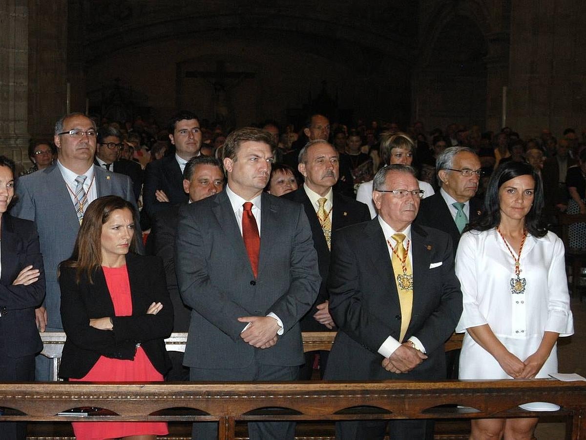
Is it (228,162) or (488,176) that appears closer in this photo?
(228,162)

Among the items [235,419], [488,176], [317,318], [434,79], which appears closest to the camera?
[235,419]

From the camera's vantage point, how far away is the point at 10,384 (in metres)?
3.40

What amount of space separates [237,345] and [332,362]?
0.49 metres

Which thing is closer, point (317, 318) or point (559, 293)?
point (559, 293)

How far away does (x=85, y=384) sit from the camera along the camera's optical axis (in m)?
3.41

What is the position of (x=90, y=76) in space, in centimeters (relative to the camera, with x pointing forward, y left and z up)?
(2701, 635, 450)

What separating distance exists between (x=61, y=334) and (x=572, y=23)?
12.2 m

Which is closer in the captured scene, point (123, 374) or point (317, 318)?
point (123, 374)

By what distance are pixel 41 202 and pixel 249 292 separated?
1448 mm

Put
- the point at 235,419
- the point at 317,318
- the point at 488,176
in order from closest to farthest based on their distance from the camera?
the point at 235,419 → the point at 317,318 → the point at 488,176

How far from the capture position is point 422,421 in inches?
156

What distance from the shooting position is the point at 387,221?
4.07 m

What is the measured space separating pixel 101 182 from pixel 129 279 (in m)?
1.02

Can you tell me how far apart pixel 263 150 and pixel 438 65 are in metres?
21.5

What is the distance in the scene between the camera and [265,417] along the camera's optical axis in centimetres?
352

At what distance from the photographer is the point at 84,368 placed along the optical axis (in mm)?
3820

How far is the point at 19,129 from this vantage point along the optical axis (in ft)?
32.4

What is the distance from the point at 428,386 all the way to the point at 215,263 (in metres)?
1.09

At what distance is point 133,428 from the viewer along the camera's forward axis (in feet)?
12.5

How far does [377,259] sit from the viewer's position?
398cm

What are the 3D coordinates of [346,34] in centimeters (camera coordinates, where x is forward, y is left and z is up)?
(2624, -162, 563)

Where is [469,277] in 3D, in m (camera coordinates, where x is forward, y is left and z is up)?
(4.10, -0.84, -0.27)
